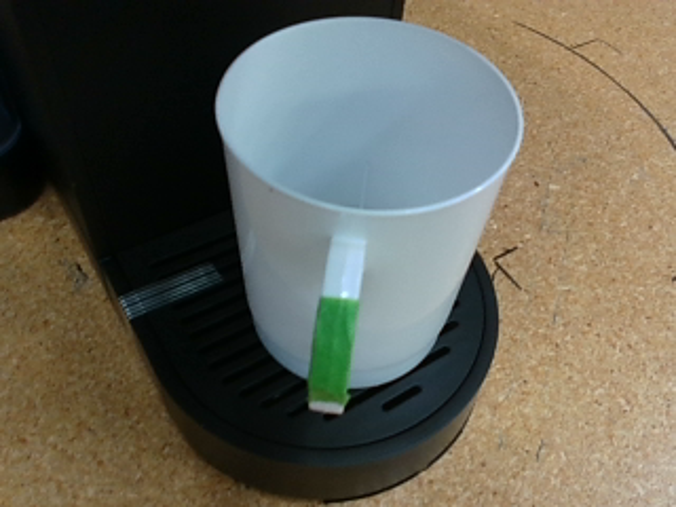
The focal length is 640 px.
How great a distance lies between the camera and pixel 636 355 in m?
0.247

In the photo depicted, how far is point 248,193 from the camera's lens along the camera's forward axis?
0.145 metres

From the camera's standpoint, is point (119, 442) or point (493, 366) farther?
point (493, 366)

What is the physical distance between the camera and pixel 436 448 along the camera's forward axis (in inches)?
8.00

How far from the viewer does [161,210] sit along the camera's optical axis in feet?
0.721

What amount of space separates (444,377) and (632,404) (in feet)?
0.262

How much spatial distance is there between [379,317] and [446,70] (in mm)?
69

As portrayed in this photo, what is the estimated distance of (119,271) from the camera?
21.9 centimetres

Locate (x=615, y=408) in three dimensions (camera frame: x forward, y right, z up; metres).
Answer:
(0.232, 0.095, -0.056)

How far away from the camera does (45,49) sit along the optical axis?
0.530 ft

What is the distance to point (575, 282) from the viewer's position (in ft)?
0.880

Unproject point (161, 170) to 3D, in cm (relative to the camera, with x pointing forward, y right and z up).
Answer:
(20.7, -6.0, 2.6)

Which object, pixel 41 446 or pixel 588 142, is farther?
pixel 588 142

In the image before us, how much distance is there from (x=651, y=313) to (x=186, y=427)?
0.184 metres

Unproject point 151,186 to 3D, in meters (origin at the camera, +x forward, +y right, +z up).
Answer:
(0.210, -0.064, 0.021)

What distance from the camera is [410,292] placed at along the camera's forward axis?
0.159m

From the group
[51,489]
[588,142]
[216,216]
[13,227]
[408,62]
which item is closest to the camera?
[408,62]

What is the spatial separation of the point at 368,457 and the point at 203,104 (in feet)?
0.381

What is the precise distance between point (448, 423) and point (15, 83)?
0.580 feet

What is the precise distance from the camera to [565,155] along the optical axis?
0.319 m

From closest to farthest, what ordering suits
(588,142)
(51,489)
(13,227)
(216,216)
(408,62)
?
(408,62) < (51,489) < (216,216) < (13,227) < (588,142)

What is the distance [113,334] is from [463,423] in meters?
0.128

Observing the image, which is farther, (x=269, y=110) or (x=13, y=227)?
(x=13, y=227)
